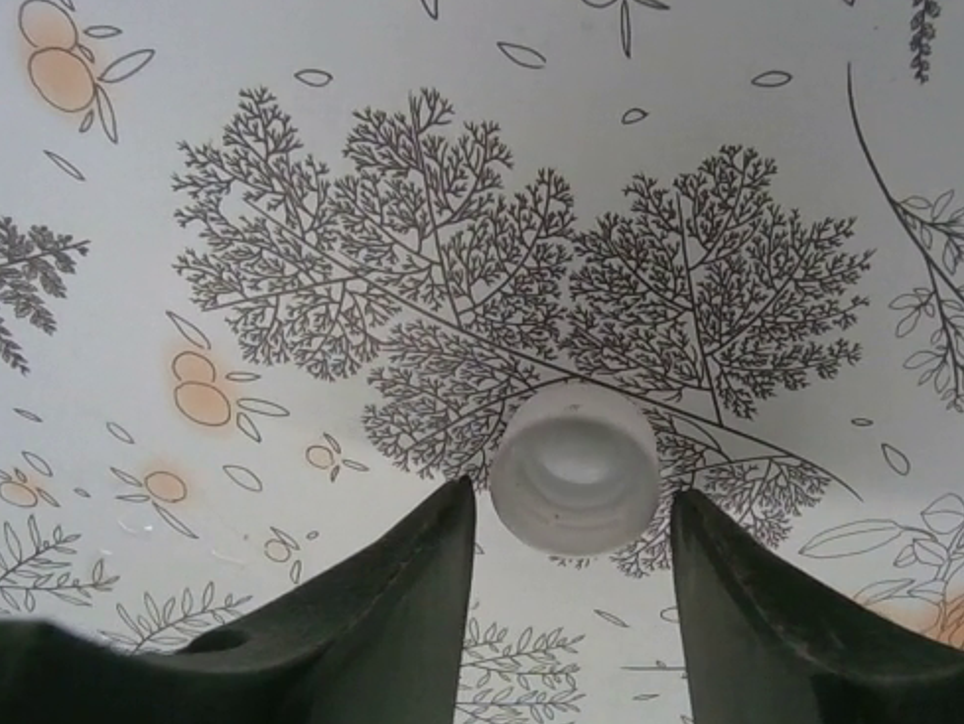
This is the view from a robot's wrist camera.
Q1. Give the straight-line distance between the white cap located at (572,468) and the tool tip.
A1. 0.7 centimeters.

